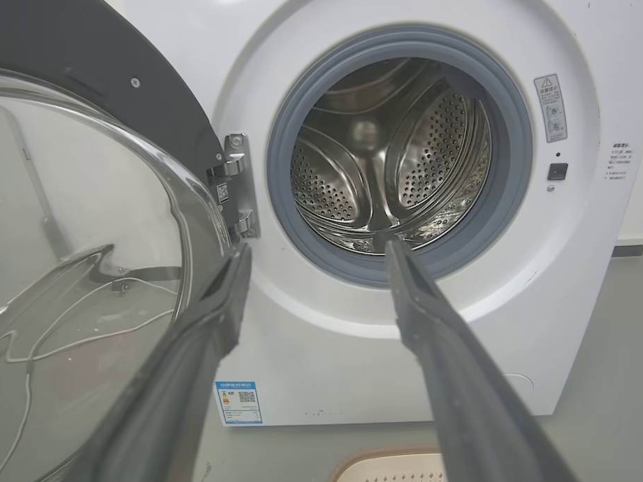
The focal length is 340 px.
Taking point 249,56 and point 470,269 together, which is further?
point 470,269

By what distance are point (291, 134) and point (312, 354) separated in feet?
1.128

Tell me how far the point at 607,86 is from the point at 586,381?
0.639m

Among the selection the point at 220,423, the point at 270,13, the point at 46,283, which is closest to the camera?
the point at 46,283

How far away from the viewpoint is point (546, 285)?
49.1 centimetres

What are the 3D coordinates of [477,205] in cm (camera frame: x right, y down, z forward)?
(23.0, -5.3, 50.3)

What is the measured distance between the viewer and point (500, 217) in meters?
0.470

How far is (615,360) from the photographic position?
762 mm

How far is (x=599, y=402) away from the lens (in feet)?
2.208

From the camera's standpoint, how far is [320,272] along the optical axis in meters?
0.515

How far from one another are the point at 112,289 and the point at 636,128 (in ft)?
1.931

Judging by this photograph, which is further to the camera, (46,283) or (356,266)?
(356,266)

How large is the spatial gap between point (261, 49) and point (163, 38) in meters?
0.107

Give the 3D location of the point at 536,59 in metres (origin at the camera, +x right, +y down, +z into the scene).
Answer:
(0.247, -0.210, 0.379)

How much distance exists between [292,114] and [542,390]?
24.34 inches

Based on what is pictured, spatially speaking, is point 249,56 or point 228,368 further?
point 228,368

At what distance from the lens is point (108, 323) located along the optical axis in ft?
0.934

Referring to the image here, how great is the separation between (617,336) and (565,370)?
0.412m

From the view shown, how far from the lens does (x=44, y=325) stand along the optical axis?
0.810 ft

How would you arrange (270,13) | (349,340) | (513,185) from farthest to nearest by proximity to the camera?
(349,340), (513,185), (270,13)

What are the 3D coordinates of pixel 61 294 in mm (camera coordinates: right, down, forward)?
(-192, 39, 252)

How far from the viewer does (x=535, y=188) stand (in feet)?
1.478

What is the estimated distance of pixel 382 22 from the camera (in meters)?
0.369
